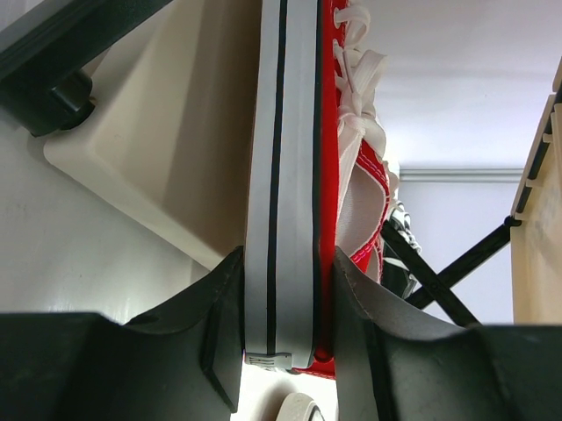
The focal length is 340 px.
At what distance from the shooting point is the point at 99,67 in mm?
121

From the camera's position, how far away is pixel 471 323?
45.0 centimetres

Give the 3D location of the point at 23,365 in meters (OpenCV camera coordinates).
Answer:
(-0.024, 0.014, 0.031)

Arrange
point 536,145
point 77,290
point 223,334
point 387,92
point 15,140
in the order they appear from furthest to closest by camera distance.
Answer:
point 387,92, point 536,145, point 77,290, point 15,140, point 223,334

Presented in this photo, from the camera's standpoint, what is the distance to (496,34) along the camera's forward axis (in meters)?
0.41

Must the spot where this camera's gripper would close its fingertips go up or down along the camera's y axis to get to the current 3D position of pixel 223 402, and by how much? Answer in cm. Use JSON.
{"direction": "down", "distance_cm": 3.1}

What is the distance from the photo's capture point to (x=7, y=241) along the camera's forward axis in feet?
0.36

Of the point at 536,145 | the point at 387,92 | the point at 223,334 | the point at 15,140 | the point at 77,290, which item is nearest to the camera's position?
the point at 223,334

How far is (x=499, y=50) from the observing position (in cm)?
43.3

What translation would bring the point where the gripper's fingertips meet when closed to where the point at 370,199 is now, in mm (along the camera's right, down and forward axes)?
(39, -25, 12)

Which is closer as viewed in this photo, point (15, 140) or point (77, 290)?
point (15, 140)

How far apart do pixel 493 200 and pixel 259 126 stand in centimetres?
93.2

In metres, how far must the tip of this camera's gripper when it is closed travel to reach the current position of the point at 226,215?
0.04

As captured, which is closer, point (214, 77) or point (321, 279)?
point (321, 279)

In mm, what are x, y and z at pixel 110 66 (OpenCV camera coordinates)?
(-63, -52, 122)

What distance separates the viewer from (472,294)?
0.86 metres

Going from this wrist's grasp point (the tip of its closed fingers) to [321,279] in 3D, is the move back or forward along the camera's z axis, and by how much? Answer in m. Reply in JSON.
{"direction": "back", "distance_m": 0.033}

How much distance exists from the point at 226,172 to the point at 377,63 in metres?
0.09

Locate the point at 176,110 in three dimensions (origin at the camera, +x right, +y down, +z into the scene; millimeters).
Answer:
(-45, -41, 141)

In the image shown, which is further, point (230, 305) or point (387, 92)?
point (387, 92)

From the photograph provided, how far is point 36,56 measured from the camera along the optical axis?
0.09 m

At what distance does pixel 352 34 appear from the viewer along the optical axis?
0.17 metres

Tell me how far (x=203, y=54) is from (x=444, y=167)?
87.6 centimetres

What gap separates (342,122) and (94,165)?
0.09 metres

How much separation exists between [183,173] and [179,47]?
2.05 inches

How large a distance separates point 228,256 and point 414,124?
62.4cm

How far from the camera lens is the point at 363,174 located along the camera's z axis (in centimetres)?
16.0
